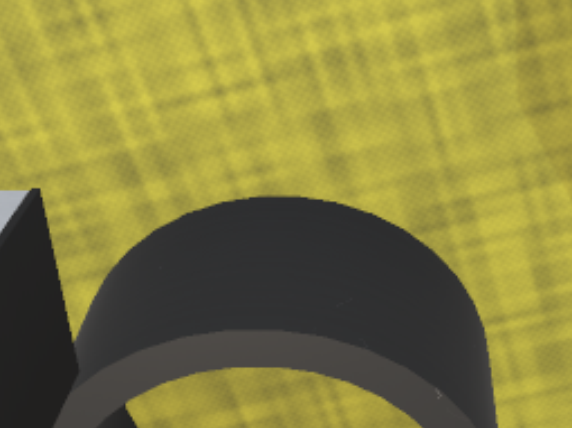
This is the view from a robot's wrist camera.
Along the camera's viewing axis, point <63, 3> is 22.2 centimetres out.
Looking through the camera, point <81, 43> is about 22.6 centimetres away.
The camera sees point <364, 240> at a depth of 22.8 centimetres.
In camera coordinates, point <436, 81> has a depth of 22.3 centimetres.
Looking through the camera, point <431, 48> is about 21.9 centimetres away.
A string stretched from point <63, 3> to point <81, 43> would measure 0.8 centimetres.
